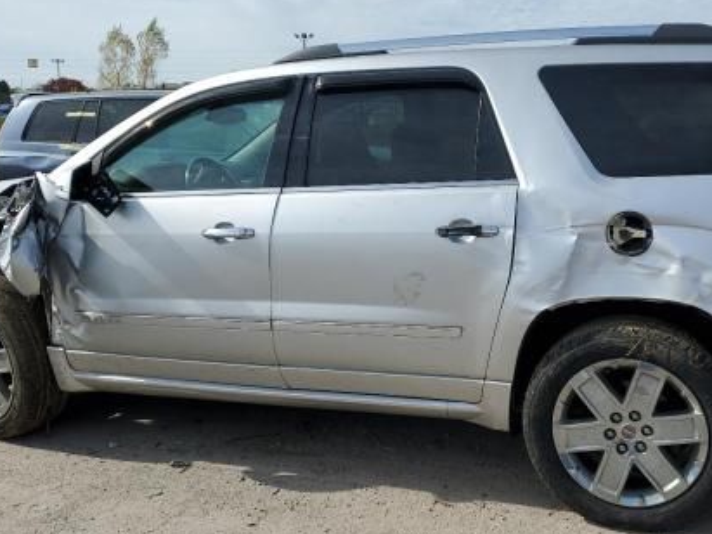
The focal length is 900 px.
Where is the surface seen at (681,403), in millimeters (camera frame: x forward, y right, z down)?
(3272, 1212, 507)

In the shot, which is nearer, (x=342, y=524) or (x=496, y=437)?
(x=342, y=524)

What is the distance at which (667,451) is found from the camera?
331 cm

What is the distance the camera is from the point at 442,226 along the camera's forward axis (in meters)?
3.46

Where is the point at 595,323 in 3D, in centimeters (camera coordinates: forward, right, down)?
(334, 90, 21)

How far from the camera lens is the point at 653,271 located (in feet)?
10.4

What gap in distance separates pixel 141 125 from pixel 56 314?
3.23ft

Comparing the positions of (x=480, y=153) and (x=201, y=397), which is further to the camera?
(x=201, y=397)

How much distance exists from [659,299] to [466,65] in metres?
1.21

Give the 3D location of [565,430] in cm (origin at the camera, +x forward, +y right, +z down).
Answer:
(339, 80, 62)

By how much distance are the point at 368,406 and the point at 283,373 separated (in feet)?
1.33

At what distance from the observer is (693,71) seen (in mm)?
3295

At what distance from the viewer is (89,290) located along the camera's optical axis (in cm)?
424

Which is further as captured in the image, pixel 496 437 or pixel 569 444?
pixel 496 437

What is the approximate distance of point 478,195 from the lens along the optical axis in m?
3.44

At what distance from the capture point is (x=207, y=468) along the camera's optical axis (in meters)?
4.18

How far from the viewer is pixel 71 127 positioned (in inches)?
397

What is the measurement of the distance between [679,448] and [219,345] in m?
1.96

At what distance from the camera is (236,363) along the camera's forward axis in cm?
399

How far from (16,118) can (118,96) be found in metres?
1.11

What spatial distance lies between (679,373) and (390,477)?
141 cm
